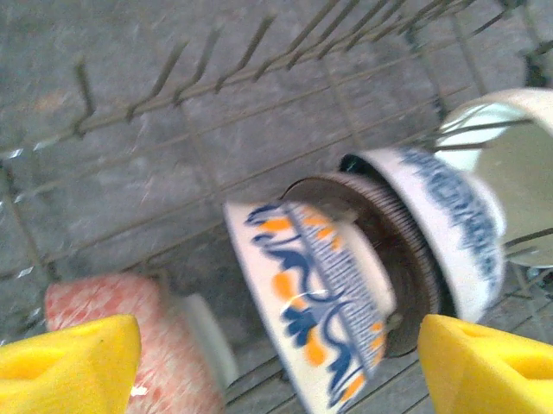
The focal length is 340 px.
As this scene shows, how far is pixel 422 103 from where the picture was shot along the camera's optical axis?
31.2 centimetres

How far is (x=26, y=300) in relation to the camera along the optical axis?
21.1cm

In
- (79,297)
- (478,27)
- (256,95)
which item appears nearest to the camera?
(79,297)

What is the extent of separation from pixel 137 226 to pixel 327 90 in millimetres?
186

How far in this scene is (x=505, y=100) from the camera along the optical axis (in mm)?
189

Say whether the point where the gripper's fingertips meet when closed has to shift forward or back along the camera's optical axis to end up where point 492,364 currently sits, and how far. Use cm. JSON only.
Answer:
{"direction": "back", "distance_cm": 2.8}

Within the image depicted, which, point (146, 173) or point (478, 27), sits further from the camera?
point (478, 27)

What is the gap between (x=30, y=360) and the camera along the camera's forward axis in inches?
2.79

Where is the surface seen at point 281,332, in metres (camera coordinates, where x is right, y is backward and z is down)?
(0.000, -0.113, 0.043)

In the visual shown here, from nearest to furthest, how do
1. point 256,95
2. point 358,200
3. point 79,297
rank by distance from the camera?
point 79,297, point 358,200, point 256,95

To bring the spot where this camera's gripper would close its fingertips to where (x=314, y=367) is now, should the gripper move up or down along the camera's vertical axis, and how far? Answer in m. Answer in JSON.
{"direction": "down", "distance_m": 0.021}

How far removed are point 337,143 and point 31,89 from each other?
0.225 meters

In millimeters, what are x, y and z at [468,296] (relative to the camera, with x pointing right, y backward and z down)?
(81, -144, 40)

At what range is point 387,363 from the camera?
0.895ft

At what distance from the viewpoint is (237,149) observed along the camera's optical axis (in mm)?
260

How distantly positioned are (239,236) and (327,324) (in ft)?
0.150

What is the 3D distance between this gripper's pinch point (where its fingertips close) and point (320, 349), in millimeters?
33

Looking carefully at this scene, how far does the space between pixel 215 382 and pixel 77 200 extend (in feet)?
0.531

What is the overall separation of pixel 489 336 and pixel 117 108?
0.251 metres

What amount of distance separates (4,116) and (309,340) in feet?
0.789

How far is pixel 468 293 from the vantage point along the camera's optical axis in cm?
14.4

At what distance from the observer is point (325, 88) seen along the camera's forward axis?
0.286 metres

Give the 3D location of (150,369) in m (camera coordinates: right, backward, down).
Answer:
(-0.047, -0.122, 0.061)

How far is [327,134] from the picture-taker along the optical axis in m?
0.282

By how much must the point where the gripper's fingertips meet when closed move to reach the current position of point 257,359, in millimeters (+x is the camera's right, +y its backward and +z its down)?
(-17, -153, 79)

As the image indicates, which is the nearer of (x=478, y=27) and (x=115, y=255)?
(x=115, y=255)

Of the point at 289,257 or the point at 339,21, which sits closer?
the point at 289,257
